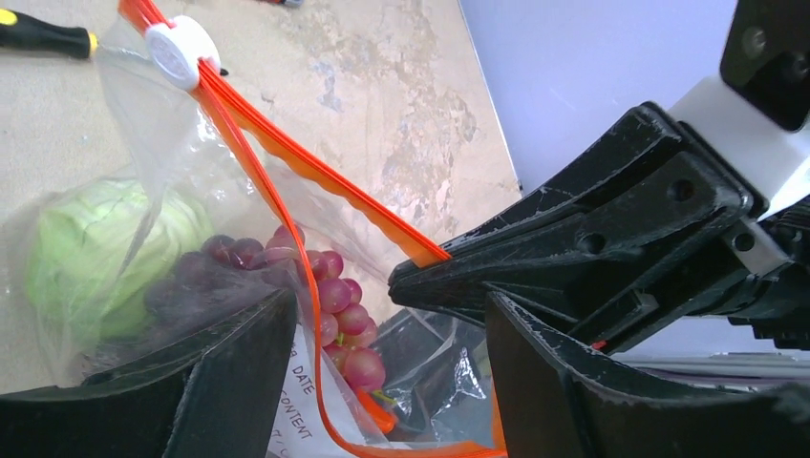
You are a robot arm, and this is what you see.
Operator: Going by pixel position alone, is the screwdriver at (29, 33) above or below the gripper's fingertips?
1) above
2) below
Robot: 1
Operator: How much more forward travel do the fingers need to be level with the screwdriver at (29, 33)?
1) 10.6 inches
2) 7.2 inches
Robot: 2
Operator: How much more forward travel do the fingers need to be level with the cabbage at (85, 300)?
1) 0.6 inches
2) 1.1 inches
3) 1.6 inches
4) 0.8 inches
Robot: 3
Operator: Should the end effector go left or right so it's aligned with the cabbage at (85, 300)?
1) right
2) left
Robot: 2
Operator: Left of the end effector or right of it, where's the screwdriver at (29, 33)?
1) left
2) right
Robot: 1
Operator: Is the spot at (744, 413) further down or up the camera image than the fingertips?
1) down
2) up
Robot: 1
